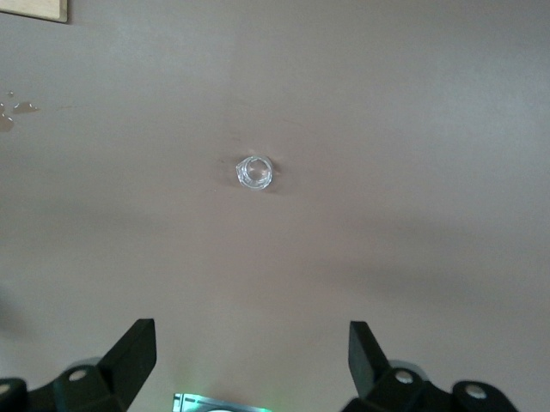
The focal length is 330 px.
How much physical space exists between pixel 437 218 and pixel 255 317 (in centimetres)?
35.2

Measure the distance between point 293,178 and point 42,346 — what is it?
22.82 inches

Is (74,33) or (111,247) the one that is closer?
(74,33)

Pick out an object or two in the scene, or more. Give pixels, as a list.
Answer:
- glass (254,172)

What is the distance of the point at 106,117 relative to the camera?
0.517m

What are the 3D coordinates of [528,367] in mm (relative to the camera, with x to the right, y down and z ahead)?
(451, 288, 593)

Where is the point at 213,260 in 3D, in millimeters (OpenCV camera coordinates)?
(-109, 91, 570)

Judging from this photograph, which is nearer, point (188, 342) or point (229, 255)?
point (229, 255)

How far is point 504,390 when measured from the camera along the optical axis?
23.87 inches

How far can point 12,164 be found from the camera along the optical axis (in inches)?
21.42

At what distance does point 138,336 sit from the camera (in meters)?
0.131

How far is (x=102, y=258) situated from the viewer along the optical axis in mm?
580

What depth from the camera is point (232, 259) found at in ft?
1.864

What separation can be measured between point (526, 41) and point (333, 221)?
1.221 ft

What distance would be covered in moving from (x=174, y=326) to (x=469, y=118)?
1.981ft

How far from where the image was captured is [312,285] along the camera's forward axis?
22.56 inches

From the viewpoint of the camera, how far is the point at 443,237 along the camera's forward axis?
0.540 meters

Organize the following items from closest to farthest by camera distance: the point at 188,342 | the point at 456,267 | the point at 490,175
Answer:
the point at 490,175 → the point at 456,267 → the point at 188,342
